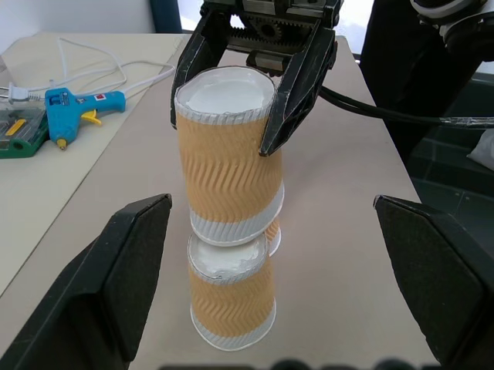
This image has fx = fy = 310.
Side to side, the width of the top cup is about 2.0 inches.
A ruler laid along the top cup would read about 3.8 inches.
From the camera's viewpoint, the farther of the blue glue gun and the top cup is the blue glue gun.
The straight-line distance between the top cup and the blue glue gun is 15.6 inches.
